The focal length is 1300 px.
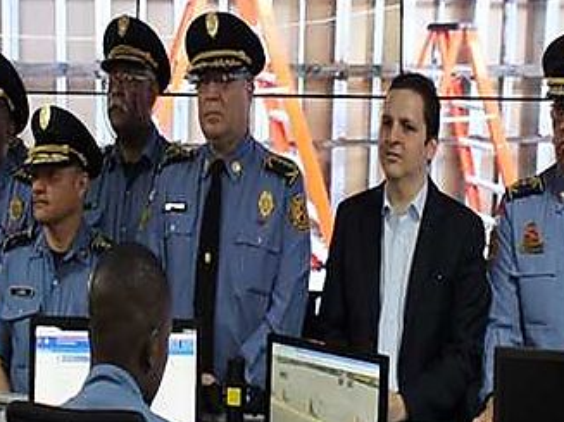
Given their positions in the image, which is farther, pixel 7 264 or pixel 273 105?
pixel 273 105

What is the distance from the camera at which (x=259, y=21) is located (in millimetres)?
4721

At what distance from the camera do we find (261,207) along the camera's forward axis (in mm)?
3266

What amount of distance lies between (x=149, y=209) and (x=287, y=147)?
135 centimetres

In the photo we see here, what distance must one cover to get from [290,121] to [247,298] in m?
1.60

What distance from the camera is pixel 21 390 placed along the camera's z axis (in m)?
2.76

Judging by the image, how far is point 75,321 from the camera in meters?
2.46

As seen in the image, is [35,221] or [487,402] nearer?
[487,402]

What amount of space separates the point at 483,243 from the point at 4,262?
1138 millimetres

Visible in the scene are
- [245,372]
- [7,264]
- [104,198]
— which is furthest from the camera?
[104,198]

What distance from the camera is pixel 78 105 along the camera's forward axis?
4886 mm

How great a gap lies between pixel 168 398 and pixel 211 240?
0.92 metres

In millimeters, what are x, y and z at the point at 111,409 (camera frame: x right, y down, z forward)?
(-220, 255, 1672)

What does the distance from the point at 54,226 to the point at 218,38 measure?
27.2 inches

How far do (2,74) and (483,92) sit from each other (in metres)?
1.85

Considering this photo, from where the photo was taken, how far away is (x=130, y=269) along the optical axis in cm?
186

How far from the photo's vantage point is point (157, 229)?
3391 millimetres

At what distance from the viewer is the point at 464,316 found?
112 inches

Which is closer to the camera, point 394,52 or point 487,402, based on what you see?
point 487,402

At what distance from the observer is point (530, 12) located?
4.55m

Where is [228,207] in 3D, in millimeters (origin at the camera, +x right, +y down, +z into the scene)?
(-136, -9, 3301)

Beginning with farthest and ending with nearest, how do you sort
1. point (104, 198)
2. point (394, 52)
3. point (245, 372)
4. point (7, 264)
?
1. point (394, 52)
2. point (104, 198)
3. point (7, 264)
4. point (245, 372)

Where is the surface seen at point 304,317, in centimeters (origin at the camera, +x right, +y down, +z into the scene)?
(5, 26, 319)
